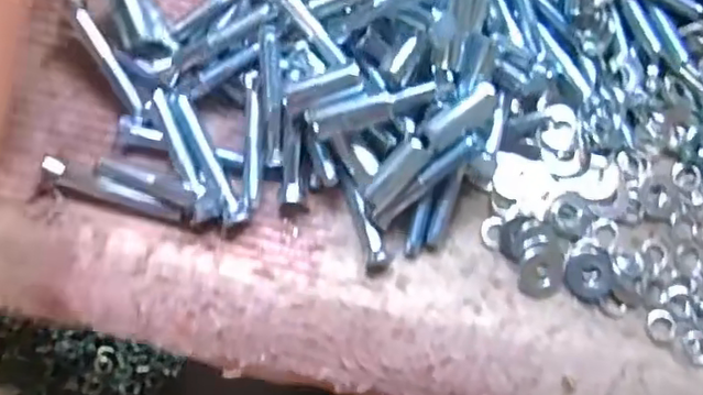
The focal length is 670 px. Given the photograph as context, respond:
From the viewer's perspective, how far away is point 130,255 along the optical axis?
0.30 meters

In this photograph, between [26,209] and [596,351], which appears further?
[26,209]

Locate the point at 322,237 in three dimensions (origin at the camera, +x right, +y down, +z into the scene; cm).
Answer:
(-1.1, 1.9, 31.0)

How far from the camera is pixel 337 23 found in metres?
0.31

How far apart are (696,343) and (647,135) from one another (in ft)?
0.34

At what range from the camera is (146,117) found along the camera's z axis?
1.055 ft

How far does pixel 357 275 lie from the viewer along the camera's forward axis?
301mm

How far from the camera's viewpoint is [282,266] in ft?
1.00

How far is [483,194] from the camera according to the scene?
310 millimetres

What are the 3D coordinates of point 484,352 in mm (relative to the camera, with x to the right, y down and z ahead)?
(60, 69, 287)

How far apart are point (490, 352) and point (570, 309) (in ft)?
0.14

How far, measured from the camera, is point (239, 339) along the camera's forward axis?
30.0 cm

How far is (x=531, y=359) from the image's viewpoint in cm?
28.1

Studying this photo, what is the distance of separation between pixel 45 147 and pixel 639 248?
0.893ft

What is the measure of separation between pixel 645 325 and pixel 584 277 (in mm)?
37

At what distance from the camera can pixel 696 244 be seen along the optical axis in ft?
0.97

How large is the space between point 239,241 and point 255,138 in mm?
46

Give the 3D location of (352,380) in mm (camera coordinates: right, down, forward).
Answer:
(2, 81, 294)

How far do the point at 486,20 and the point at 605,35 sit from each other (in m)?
0.06
